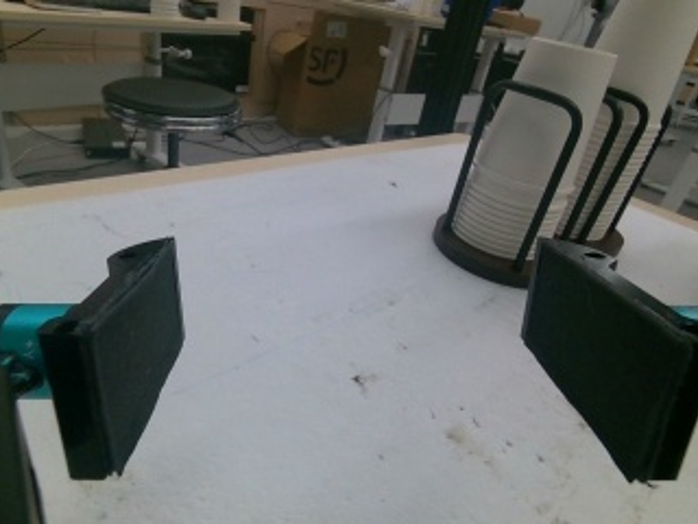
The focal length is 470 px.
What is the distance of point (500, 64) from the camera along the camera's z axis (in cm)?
358.8

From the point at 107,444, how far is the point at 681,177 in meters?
2.990

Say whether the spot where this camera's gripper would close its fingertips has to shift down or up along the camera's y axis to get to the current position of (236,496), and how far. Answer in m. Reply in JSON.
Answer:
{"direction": "down", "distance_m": 0.079}

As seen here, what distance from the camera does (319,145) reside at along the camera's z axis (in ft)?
8.371

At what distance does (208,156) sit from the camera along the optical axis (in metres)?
2.143

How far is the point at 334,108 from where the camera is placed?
2617mm

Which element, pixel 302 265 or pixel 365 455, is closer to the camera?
pixel 365 455

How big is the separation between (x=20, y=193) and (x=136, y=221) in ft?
0.321

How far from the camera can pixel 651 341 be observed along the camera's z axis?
0.071 metres

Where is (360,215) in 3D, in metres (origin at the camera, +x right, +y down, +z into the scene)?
(0.009, -0.040, 0.404)

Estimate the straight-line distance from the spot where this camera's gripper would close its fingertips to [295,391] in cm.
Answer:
12.0

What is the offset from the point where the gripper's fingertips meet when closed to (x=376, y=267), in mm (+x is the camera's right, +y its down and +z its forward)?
(17, -2, 221)

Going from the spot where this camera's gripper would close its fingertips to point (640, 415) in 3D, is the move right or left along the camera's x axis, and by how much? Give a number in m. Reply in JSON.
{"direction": "right", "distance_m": 0.042}

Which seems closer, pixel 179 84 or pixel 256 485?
pixel 256 485

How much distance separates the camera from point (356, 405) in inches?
8.66

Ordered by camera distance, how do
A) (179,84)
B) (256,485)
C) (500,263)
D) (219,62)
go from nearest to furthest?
(256,485)
(500,263)
(179,84)
(219,62)

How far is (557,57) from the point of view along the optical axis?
0.305m

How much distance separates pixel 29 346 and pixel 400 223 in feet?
1.147

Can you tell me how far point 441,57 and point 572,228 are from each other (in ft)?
3.836

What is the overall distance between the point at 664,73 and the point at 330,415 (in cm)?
34.5

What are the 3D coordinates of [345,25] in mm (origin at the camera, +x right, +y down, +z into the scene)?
(-20, -1210, 2406)

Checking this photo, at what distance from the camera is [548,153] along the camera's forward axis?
1.056 feet

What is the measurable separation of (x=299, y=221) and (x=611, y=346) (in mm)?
306

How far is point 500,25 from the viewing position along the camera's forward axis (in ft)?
7.907

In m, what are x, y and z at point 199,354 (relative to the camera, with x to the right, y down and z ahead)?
(-0.073, 0.045, 0.225)

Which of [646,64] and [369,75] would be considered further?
[369,75]

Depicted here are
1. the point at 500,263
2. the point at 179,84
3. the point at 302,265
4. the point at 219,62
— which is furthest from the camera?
the point at 219,62
